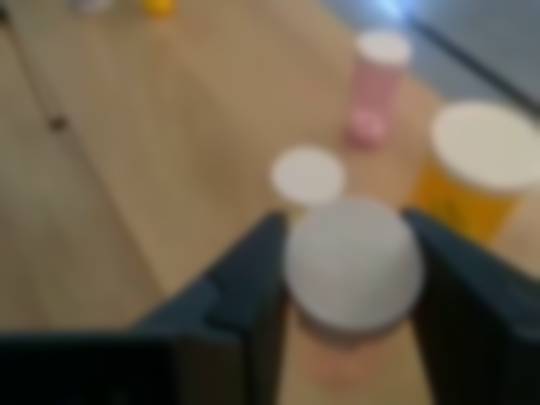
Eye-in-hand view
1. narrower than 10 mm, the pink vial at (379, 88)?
No
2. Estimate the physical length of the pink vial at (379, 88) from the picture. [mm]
64
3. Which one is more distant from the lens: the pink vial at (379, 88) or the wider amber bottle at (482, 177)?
pink vial
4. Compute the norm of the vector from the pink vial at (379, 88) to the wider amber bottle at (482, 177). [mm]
79
